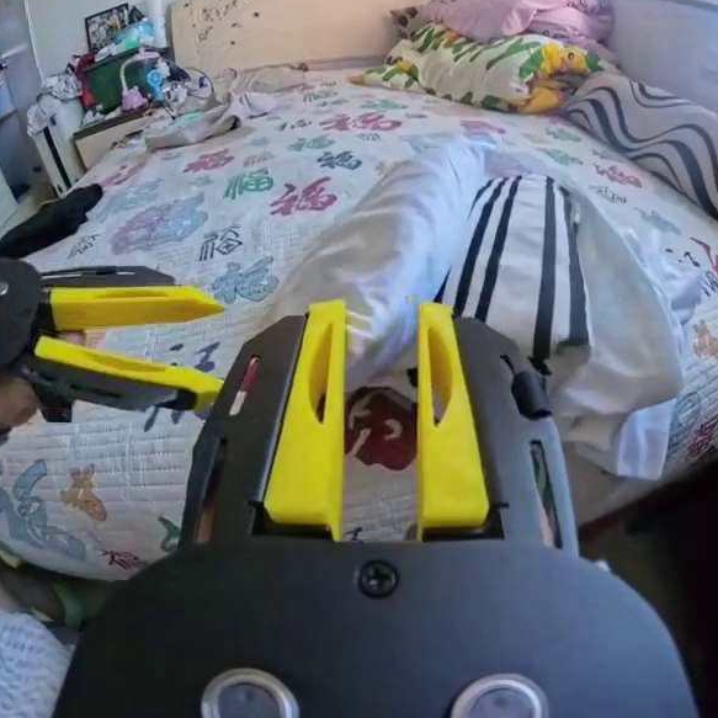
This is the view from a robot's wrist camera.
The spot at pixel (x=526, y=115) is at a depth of 0.739 m.
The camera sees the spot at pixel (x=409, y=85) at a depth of 0.920 m.
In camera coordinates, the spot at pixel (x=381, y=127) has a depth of 0.644 m.
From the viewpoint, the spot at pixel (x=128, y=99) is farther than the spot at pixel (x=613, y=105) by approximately 0.597 m.
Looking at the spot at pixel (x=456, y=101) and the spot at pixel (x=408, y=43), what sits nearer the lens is the spot at pixel (x=456, y=101).
